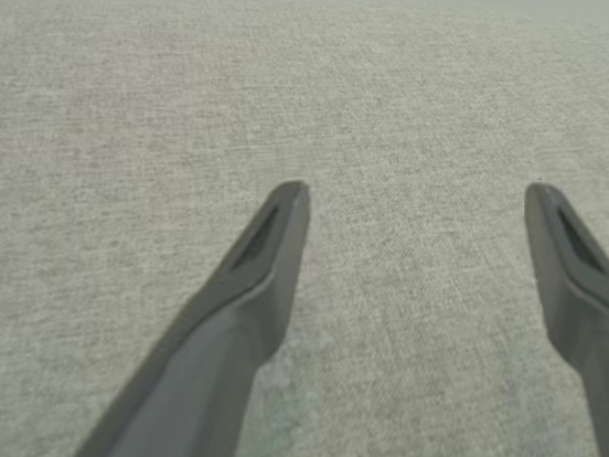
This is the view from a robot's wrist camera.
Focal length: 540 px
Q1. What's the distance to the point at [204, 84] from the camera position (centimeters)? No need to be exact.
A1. 19 centimeters

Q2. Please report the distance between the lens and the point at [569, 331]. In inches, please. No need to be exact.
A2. 3 inches

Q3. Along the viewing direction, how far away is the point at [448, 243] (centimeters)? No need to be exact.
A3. 14 centimeters

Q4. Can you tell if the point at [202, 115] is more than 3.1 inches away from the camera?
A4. yes

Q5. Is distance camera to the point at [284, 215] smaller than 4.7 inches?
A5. yes

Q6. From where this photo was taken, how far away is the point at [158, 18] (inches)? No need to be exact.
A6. 9 inches

